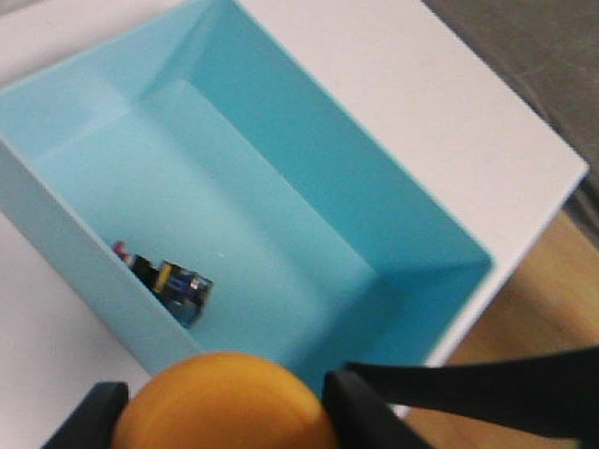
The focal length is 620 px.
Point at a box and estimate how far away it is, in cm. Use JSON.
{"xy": [181, 139], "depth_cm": 54.2}
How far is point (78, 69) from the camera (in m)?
0.424
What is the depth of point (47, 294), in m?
0.447
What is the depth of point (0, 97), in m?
0.381
